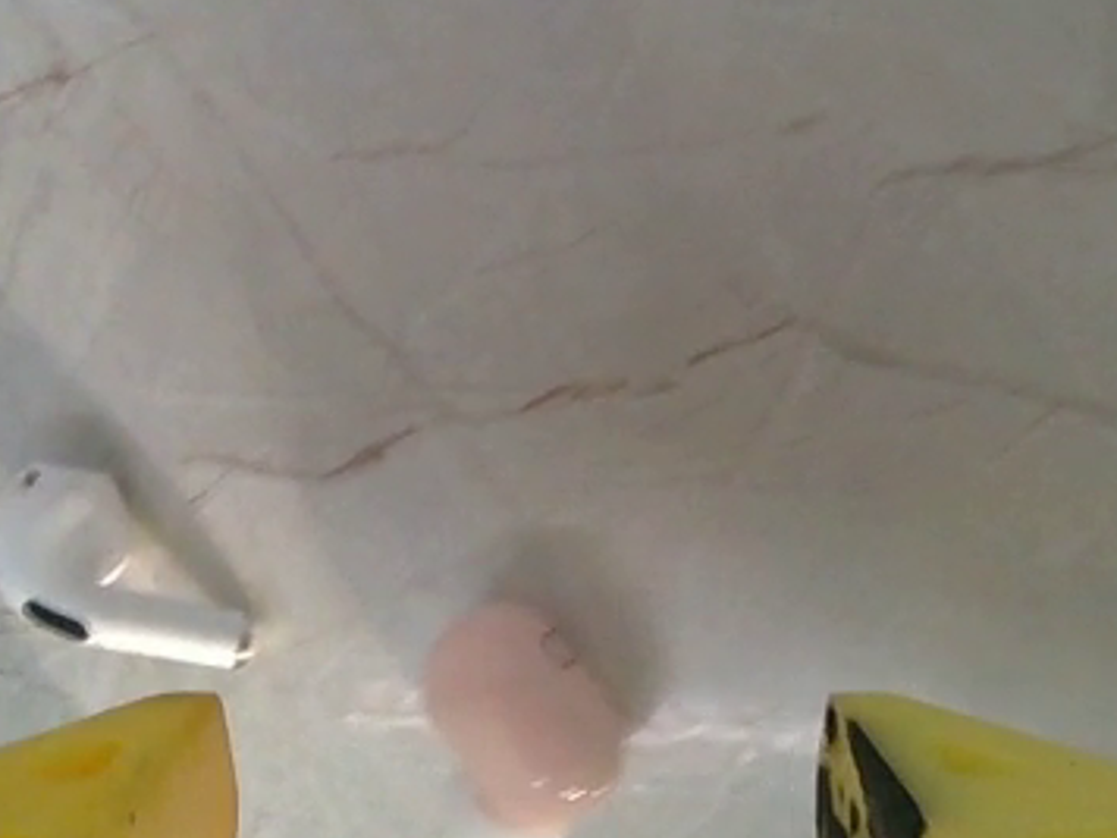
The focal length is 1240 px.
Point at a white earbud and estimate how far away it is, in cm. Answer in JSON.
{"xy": [73, 563], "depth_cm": 13.4}
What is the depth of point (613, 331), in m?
0.116
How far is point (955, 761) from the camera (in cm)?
7.7
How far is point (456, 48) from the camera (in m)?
0.117
